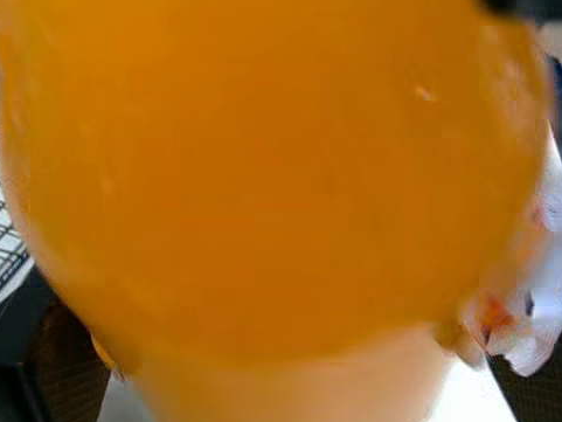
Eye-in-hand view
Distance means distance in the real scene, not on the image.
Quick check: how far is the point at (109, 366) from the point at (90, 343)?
0.3 in

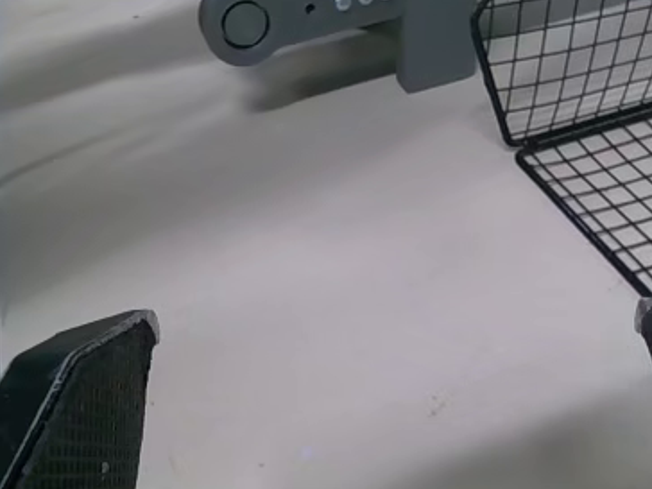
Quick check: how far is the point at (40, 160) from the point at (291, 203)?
5.5 in

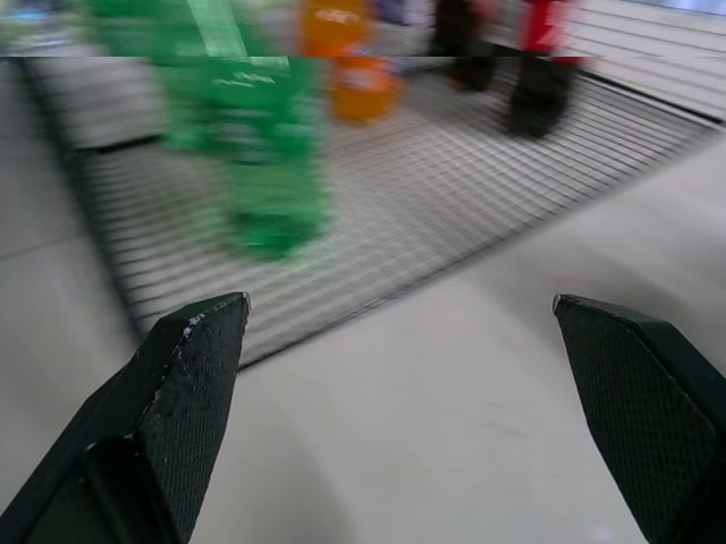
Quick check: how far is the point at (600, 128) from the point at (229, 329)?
15.4 in

